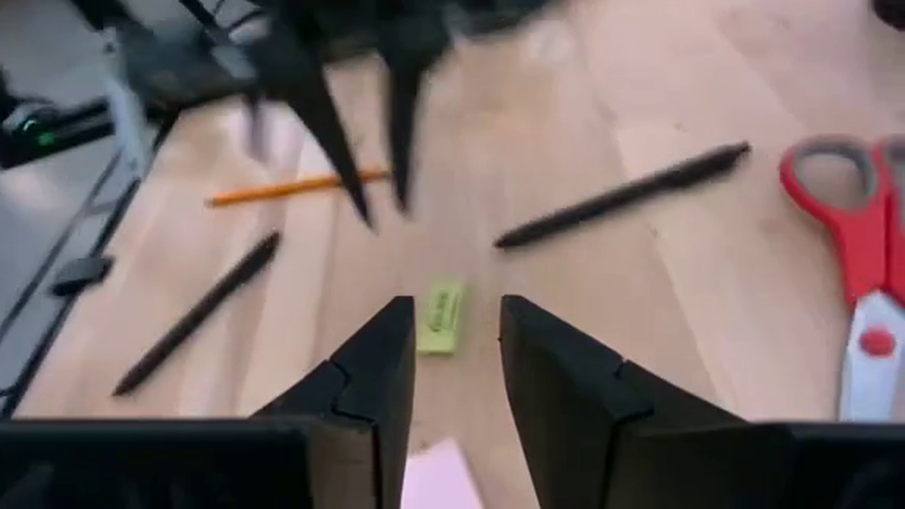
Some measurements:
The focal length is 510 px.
1. If each half of the frame held a separate inventory, which half's inventory, right or left, would contain the scissors?
right
2. Would a robot that believes the yellow-green eraser is further right than the scissors in this view be mistaken?
yes
